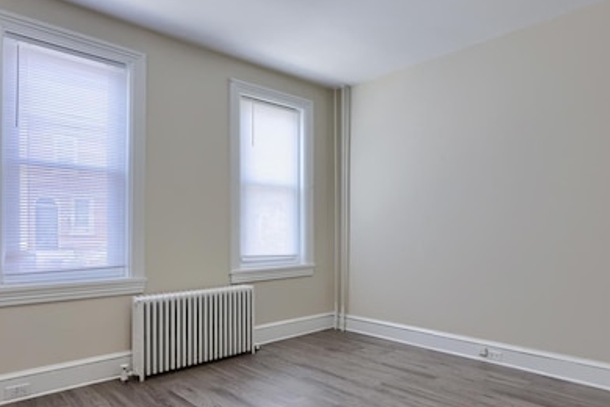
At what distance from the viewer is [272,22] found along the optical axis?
12.3ft

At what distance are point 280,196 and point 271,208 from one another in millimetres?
191

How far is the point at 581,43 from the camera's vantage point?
10.5 ft

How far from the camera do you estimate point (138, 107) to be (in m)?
3.90

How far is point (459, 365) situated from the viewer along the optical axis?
365 centimetres

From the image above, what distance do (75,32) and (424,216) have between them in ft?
11.1

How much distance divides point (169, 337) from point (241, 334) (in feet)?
2.33

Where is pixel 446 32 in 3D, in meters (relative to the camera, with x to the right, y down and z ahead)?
(1.27, -1.51, 3.74)

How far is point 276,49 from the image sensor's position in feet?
14.0

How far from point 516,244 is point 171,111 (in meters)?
3.31

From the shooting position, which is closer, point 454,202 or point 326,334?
point 454,202

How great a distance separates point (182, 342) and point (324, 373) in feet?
4.12

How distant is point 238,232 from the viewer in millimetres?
4488

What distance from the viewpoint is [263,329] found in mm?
4582

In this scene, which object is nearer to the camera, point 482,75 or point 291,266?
point 482,75

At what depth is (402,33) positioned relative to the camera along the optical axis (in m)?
3.81

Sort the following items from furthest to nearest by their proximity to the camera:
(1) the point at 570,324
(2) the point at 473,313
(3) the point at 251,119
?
(3) the point at 251,119, (2) the point at 473,313, (1) the point at 570,324

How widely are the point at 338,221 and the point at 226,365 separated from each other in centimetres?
218

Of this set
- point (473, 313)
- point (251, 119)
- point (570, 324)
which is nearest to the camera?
point (570, 324)

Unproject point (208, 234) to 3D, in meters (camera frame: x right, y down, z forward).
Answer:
(-0.89, 0.30, 4.29)

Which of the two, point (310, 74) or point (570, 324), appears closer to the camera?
point (570, 324)

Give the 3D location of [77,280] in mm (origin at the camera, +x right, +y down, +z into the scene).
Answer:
(-1719, 608, 3557)

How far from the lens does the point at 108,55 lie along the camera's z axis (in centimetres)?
378
